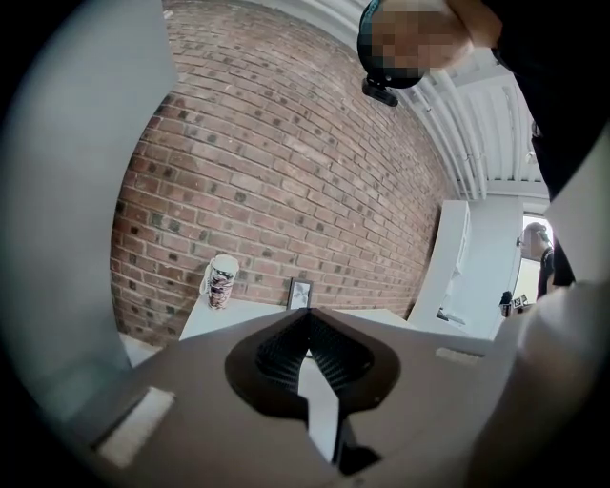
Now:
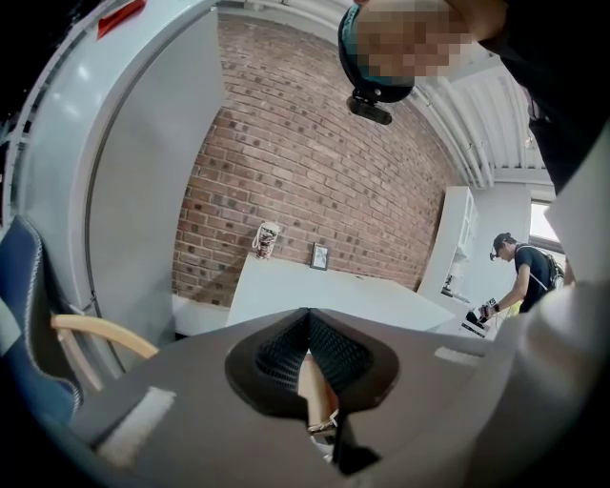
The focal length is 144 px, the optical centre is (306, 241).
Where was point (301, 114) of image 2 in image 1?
[279, 103]
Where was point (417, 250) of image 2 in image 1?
[412, 271]
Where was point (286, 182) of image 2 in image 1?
[251, 195]
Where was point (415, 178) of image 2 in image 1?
[413, 191]
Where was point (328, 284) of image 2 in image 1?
hidden
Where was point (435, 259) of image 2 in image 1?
[430, 280]
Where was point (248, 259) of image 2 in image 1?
[196, 307]
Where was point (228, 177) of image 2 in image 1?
[170, 189]
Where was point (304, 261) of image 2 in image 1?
[278, 301]
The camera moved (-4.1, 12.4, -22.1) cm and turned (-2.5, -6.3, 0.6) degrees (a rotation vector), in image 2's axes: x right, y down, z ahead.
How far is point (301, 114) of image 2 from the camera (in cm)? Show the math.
Same point in image 1: (279, 103)
Lens distortion: too large to triangulate
Depth ≈ 66.6 cm
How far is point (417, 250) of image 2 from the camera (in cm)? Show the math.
Same point in image 1: (412, 271)
Lens distortion: too large to triangulate
Depth ≈ 122.9 cm
